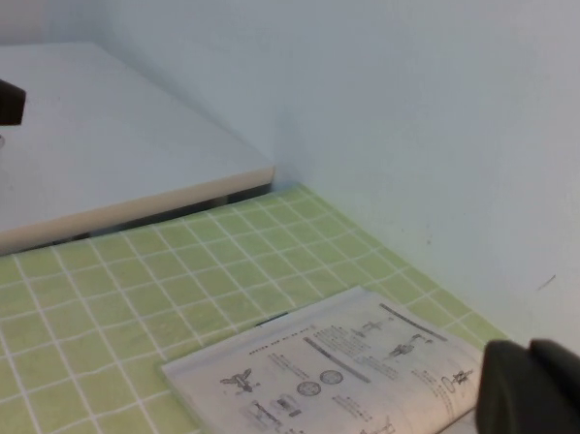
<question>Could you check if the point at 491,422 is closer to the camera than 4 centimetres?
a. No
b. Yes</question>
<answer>a</answer>
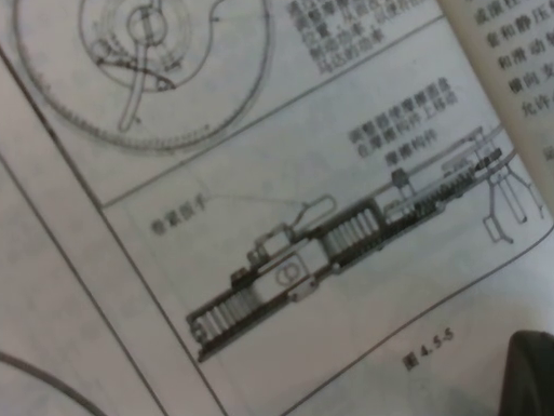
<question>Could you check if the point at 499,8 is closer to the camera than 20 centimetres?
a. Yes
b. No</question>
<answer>a</answer>
